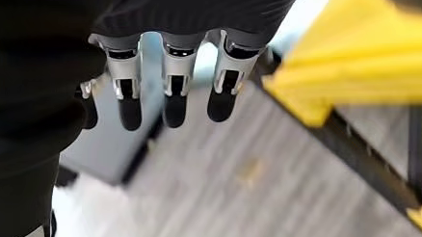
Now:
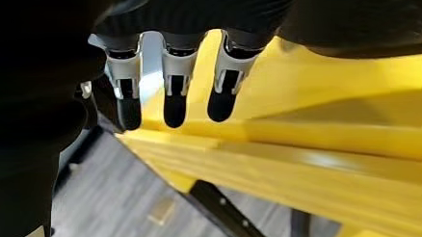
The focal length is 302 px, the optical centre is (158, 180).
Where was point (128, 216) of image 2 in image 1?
[214, 178]
